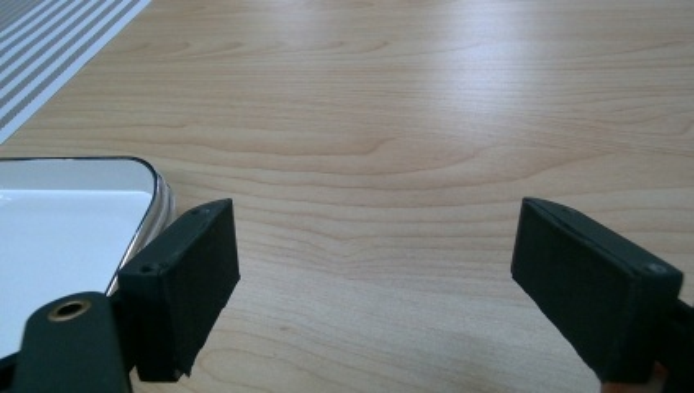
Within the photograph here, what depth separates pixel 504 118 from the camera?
19.7 centimetres

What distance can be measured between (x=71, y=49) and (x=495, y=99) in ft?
1.196

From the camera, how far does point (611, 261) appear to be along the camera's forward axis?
6.6 cm

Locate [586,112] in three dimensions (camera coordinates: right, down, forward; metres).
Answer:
(0.130, -0.045, 0.190)

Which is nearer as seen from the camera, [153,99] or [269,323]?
[269,323]

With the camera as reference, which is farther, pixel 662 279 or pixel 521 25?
pixel 521 25

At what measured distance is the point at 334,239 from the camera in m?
0.167

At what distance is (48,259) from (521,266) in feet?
0.702

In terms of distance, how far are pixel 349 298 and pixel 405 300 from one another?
2.3 centimetres

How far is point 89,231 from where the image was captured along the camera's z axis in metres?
0.183

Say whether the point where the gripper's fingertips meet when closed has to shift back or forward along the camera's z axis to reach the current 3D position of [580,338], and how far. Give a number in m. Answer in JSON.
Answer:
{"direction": "back", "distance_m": 0.038}

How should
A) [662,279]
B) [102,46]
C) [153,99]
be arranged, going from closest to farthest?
[662,279]
[153,99]
[102,46]

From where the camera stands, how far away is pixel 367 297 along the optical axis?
0.487 feet

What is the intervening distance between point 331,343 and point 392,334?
0.079ft

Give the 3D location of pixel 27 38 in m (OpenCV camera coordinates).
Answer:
(-0.315, -0.155, 0.349)

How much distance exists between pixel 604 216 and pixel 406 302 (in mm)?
95

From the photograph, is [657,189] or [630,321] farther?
[657,189]

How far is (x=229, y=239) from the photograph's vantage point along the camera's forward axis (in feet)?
0.282

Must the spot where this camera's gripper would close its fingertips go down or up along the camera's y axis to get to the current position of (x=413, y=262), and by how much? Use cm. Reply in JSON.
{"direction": "down", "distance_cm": 2.2}

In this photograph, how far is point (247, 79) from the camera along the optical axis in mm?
254

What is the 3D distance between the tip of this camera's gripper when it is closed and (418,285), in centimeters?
5.2

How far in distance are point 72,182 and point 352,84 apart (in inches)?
6.80

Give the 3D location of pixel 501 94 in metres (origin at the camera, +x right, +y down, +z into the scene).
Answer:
(0.091, -0.060, 0.208)

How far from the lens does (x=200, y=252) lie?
0.235ft

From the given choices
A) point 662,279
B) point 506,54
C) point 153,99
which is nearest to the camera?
point 662,279

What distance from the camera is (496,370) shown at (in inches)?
4.96

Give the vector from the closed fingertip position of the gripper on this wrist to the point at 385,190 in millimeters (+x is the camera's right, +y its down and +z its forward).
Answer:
(11, -9, 67)
